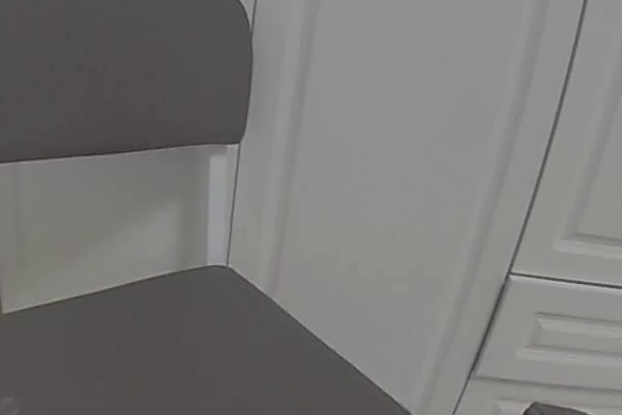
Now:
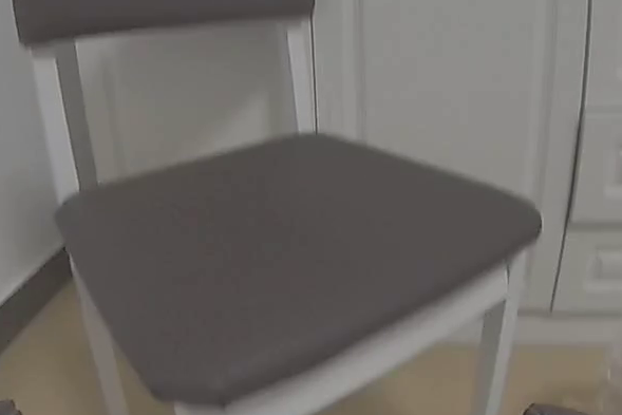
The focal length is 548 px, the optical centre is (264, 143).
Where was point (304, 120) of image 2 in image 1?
[214, 253]
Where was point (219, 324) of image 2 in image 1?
out of view
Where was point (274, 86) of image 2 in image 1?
[188, 204]
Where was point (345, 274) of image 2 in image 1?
out of view
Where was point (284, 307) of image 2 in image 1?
out of view
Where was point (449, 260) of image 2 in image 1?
out of view
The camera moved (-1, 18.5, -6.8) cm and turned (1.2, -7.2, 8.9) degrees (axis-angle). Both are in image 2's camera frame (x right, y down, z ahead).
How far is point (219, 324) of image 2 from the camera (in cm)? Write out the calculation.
Match in image 1: out of view, so can't triangulate
Estimated depth ≈ 35.0 cm
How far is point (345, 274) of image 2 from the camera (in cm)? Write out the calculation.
Match in image 1: out of view, so can't triangulate
Estimated depth ≈ 39.9 cm
